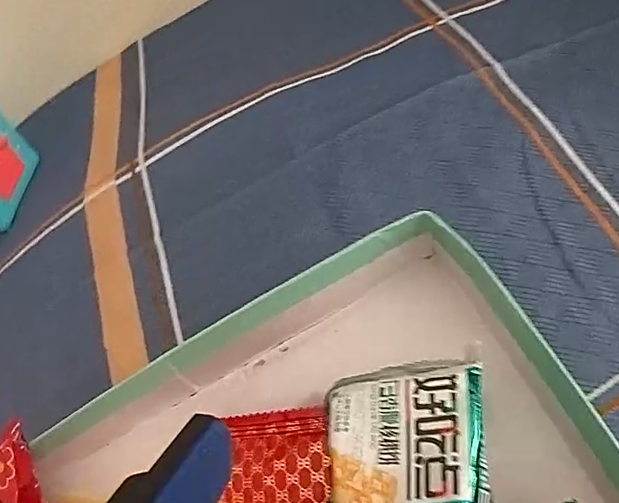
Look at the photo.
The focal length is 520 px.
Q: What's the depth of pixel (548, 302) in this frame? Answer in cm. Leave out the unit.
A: 18.3
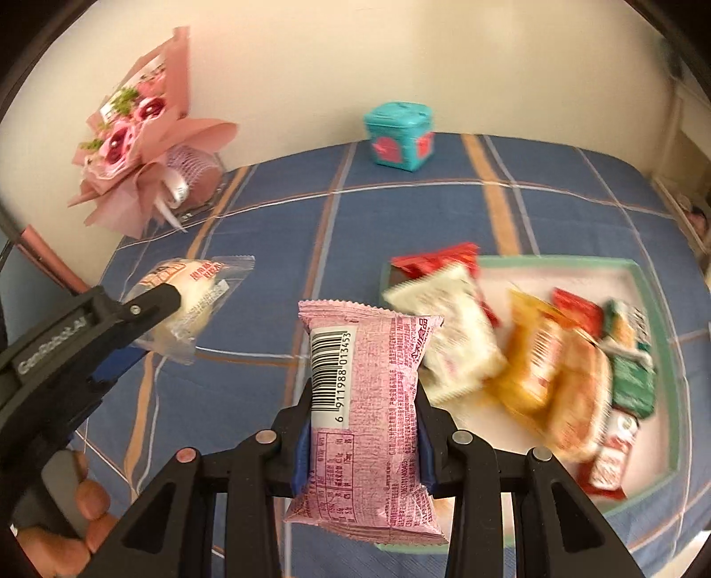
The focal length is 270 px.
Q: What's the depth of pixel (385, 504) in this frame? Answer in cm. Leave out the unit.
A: 6.9
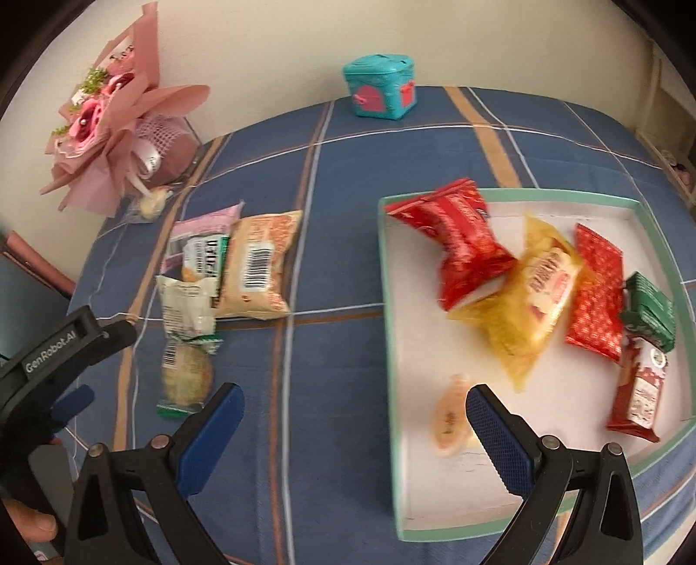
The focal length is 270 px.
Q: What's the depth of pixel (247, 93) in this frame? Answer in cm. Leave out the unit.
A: 33.1
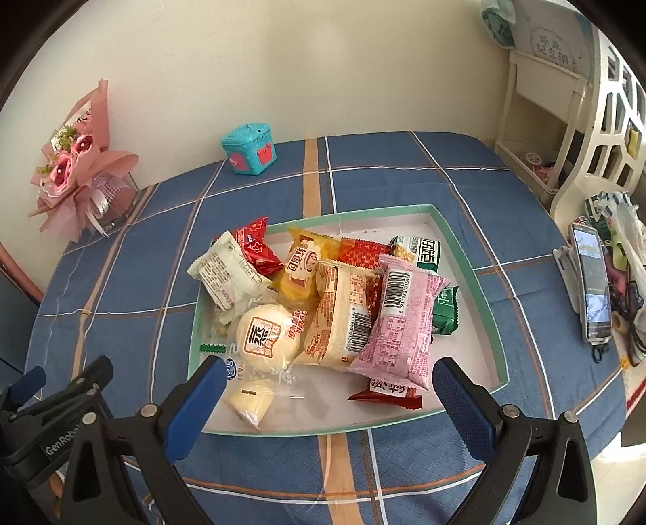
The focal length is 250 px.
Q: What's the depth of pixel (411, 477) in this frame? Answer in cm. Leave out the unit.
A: 15.5
